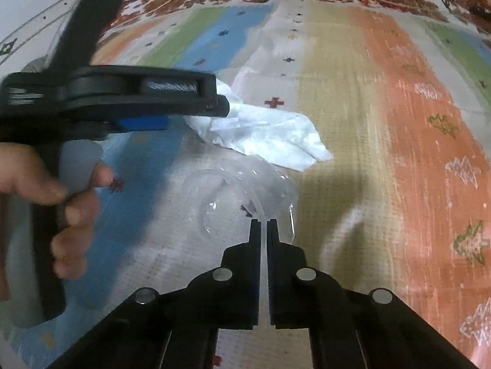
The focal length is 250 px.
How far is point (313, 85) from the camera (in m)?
0.27
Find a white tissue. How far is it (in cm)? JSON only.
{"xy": [285, 138], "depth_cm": 20.0}
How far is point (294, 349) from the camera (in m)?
0.11
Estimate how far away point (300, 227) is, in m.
0.17
